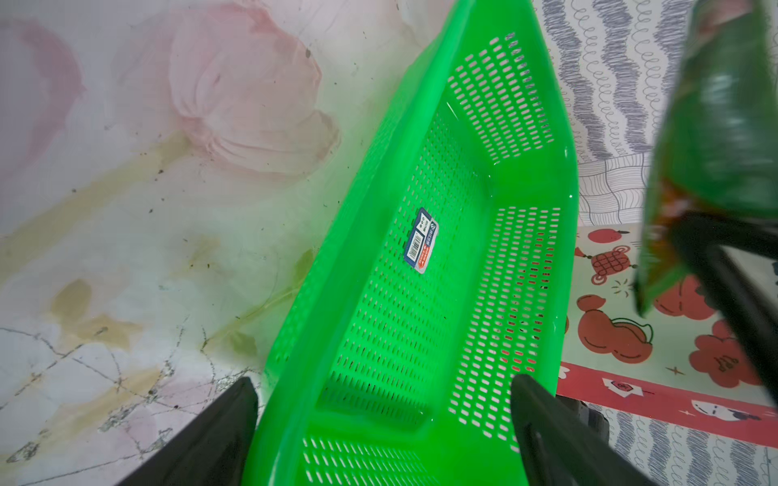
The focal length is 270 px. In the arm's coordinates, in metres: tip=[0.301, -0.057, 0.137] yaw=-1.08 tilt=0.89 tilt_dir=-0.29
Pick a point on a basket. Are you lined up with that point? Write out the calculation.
Basket: at (401, 348)
Where the gripper would land if lowered straight down: (269, 333)
Error right in the picture ≈ 0.118 m
Error up in the picture ≈ -0.028 m
Picture right, in the arm's axes = (cos(yaw), sin(yaw)) = (cos(-1.08), sin(-1.08)) = (0.471, -0.882)
Picture up, in the arm's axes = (-sin(yaw), cos(yaw)) = (0.882, 0.471)
Move = error right × picture right + error up × picture up = 0.118 × (0.471, -0.882) + (-0.028) × (0.882, 0.471) = (0.031, -0.117) m
Target = tip + move = (0.301, -0.057) + (0.031, -0.117) = (0.332, -0.174) m
Distance to move = √(0.031² + (-0.117)²) = 0.121 m
Lined up (within 0.02 m)? 0.121 ≥ 0.02, so no
